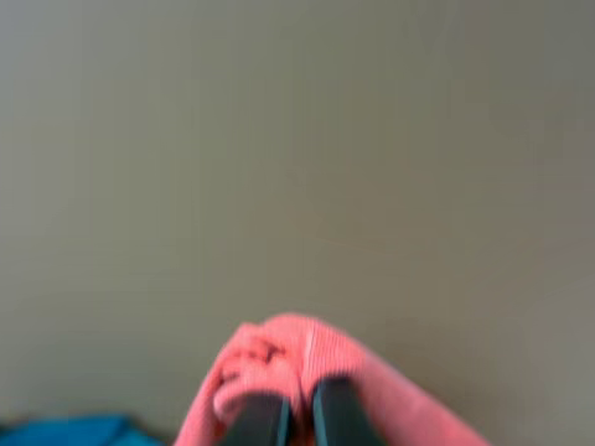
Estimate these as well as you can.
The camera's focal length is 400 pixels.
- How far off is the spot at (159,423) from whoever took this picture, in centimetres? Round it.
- I'd say 56 centimetres.
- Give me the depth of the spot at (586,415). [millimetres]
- Estimated at 494 millimetres.
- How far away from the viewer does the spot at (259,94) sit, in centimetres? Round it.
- The camera is 33 centimetres from the spot at (259,94).
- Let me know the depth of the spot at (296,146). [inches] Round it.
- 14 inches or so.
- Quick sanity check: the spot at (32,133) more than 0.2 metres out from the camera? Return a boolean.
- True
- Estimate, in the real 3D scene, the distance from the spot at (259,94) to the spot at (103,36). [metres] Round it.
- Straight line: 0.13 metres.
